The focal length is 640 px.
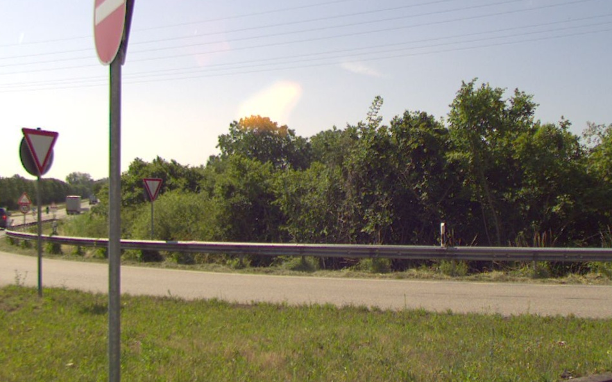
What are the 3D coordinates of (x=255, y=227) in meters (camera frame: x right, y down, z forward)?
(-2.33, 1.64, 29.15)

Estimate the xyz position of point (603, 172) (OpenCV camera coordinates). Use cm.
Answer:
(1102, -67, 2347)

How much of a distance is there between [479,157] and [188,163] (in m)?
37.6

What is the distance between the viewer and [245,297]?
1173 cm

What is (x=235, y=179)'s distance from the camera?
2943 centimetres

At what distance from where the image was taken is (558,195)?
2267 centimetres

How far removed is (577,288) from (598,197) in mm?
9243

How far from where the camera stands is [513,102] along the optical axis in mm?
21393

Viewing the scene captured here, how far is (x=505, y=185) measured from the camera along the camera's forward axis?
24.4 metres

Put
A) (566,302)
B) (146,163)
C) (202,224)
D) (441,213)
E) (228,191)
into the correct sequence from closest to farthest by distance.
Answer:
(566,302) → (441,213) → (228,191) → (202,224) → (146,163)

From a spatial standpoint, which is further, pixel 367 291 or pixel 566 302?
pixel 367 291

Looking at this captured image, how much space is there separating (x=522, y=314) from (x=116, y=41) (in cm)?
673

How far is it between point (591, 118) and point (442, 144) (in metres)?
7.06

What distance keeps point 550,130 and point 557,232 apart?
3.52m

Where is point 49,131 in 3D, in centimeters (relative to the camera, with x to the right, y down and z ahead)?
(-433, -96, 1084)

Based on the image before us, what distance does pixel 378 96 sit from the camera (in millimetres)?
22269

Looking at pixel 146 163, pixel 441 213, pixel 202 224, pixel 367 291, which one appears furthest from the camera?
pixel 146 163

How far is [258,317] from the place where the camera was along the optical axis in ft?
28.0

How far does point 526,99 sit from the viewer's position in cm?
2123

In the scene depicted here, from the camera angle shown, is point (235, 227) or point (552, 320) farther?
point (235, 227)

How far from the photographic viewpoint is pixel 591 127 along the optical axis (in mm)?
25209

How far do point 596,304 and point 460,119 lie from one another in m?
11.5

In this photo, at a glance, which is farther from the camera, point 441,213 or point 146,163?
point 146,163
